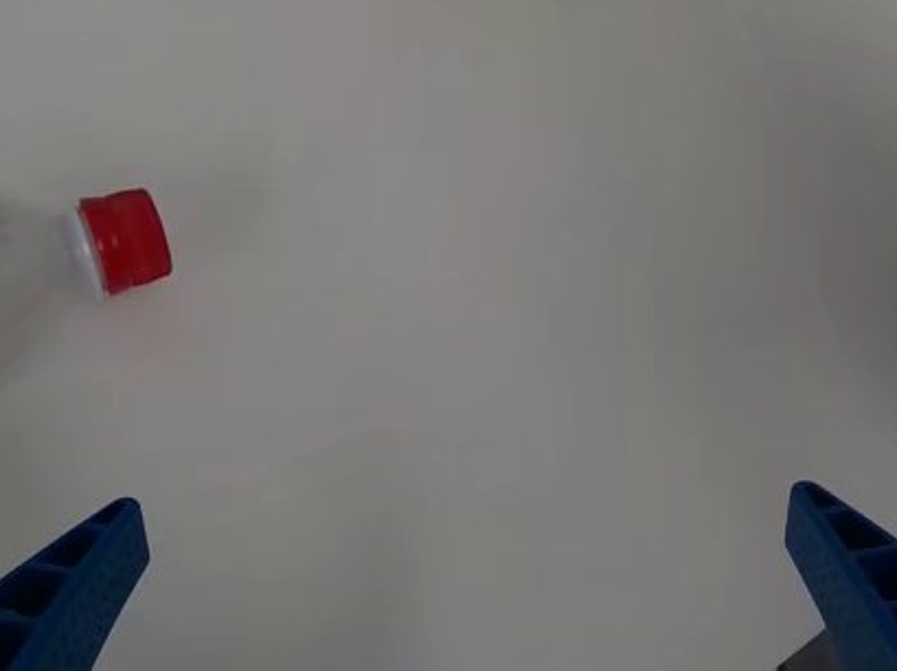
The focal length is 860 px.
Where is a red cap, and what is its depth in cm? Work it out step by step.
Location: (128, 240)
Opposite edges: (112, 194), (143, 283)
Span in pixels = sqrt((143 - 112)^2 + (283 - 194)^2) = 94 px
Actual span ≈ 2.9 cm
Depth = focal length * actual span / span in pixels = 860 * 2.9 / 94 = 26.5 cm
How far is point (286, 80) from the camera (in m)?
0.350
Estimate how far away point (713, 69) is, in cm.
42.1
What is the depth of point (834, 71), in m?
0.446
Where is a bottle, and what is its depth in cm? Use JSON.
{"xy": [5, 275], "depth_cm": 23.9}
